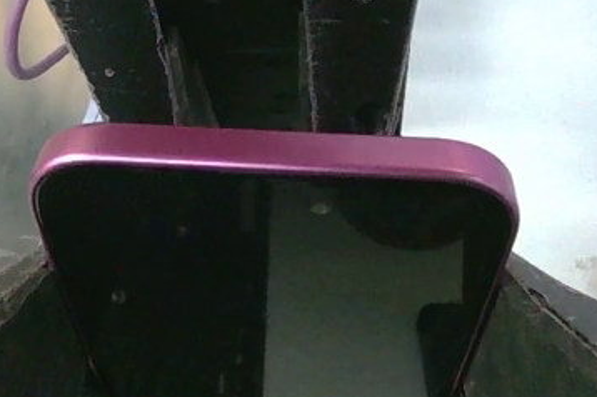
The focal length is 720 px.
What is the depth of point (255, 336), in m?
0.12
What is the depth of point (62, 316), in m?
0.12
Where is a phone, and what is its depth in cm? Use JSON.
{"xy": [277, 259], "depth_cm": 10.4}
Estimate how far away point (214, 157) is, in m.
0.09
